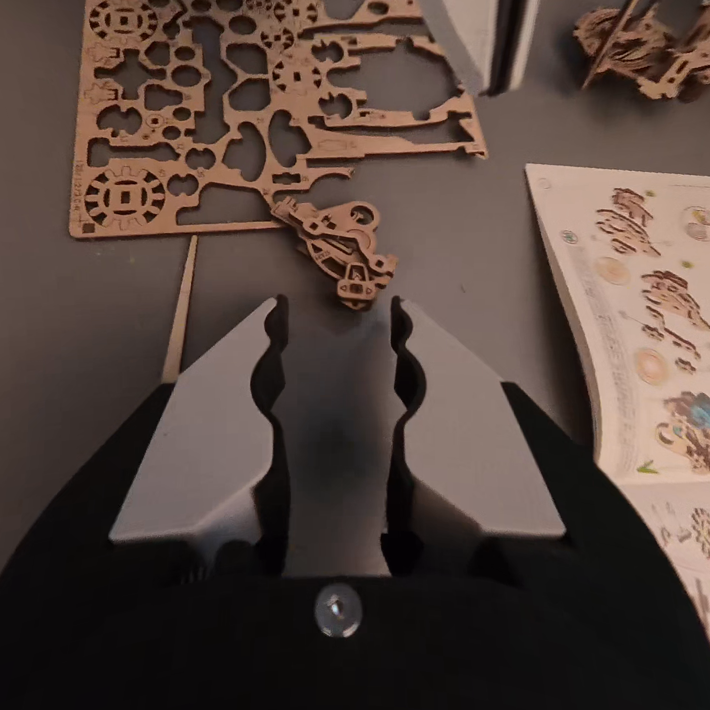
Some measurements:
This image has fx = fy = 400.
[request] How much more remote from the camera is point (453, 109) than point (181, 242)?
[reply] 30 millimeters
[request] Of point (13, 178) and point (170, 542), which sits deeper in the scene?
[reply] Point (13, 178)
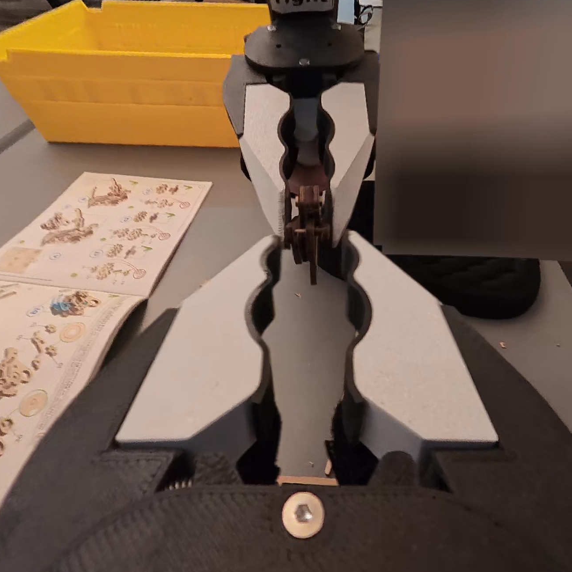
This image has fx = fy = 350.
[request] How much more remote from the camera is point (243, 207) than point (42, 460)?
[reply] 281 millimeters
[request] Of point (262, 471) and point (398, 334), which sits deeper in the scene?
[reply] Point (262, 471)
